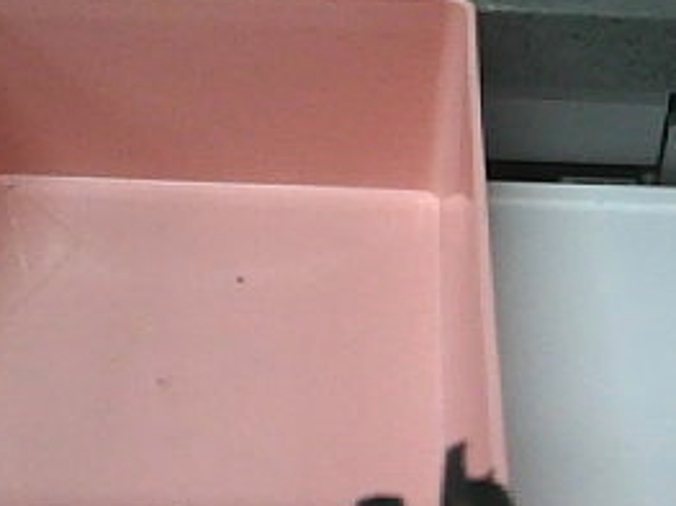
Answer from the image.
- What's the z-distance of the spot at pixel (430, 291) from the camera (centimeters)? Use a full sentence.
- The range from the camera to the spot at pixel (430, 291) is 55 centimeters.
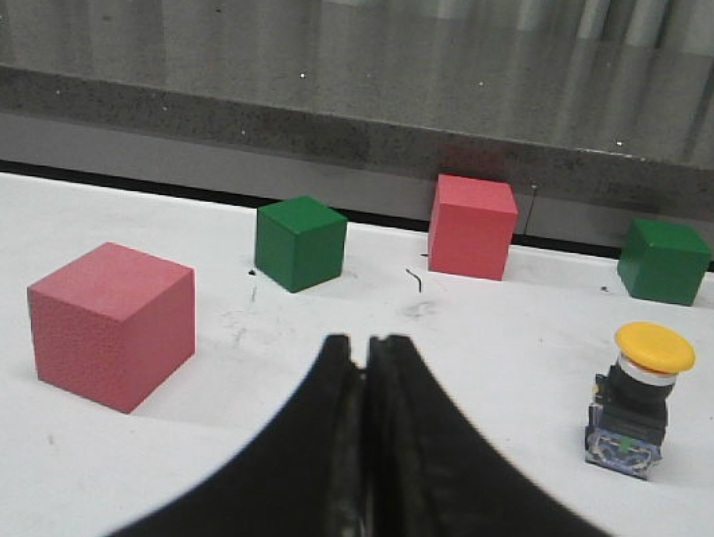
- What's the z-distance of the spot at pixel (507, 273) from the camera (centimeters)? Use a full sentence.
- The range from the camera to the spot at pixel (507, 273) is 53 centimeters.
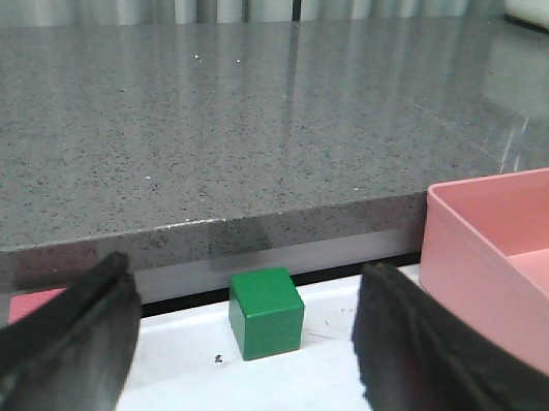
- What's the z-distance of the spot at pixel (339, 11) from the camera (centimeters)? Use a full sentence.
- The range from the camera to the spot at pixel (339, 11) is 103 centimeters.
